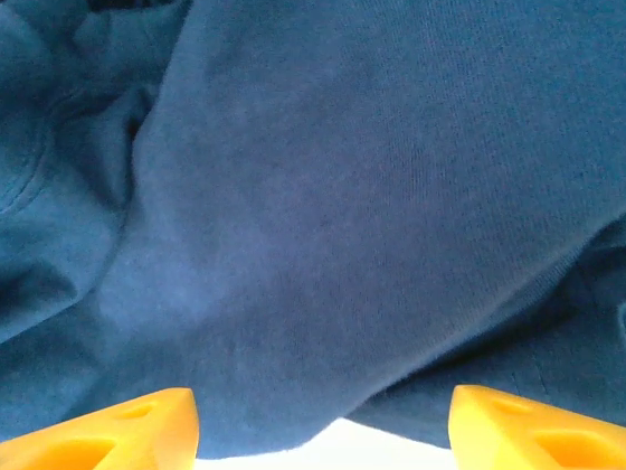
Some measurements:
In this picture, how far from the camera is the point at (218, 226), in inches? No need to be exact. Tell me briefly.

From the lens, the point at (218, 226) is about 4 in away.

How far off is the point at (255, 65) from whoever took this picture, in inches? No need to be exact. Tell me briefly.

The camera is separated from the point at (255, 65) by 4 in.

Measure the point at (94, 351) to the point at (242, 161), straight line. (Unit: inches) No need to be exact. Tell me briefly.

A string stretched from the point at (94, 351) to the point at (242, 161) would measure 4 in.

